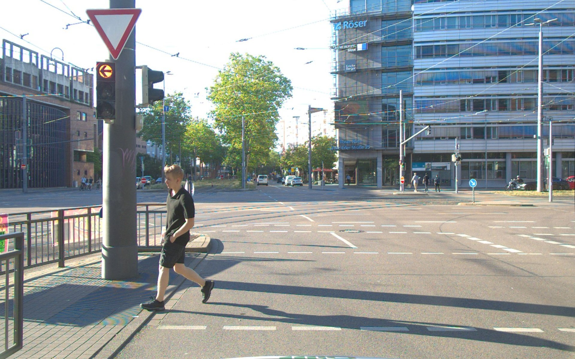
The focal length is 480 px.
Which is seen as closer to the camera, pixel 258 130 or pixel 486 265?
pixel 486 265

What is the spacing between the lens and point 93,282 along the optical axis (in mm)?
7169

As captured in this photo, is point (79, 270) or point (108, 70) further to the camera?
point (79, 270)

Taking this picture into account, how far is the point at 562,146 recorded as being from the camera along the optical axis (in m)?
58.7

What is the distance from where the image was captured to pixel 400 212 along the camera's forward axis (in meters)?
21.1

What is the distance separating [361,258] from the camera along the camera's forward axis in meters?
9.25

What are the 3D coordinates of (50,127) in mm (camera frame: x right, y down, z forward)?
(-36237, -6964, 72525)

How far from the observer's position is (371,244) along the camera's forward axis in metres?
11.4

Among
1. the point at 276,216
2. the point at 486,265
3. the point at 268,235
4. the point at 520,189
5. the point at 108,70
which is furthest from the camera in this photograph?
the point at 520,189

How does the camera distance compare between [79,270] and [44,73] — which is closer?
[79,270]

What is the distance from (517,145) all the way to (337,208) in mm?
43336

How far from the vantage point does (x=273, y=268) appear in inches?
327

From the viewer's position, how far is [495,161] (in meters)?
60.6

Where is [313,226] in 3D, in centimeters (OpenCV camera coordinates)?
(68, 152, 1554)

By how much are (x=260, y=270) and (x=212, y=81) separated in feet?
222

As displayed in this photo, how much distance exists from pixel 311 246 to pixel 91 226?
4.69 meters

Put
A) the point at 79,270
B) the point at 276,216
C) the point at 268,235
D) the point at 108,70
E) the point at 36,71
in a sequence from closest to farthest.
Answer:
the point at 108,70, the point at 79,270, the point at 268,235, the point at 276,216, the point at 36,71

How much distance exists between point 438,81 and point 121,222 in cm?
5792

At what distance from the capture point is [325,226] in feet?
51.0

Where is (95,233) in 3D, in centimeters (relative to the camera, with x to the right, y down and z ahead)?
(-377, 104, 927)

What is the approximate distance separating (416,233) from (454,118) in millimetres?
49727

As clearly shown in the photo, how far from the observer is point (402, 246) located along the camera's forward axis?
1124 centimetres

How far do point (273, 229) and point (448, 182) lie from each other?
51.5m
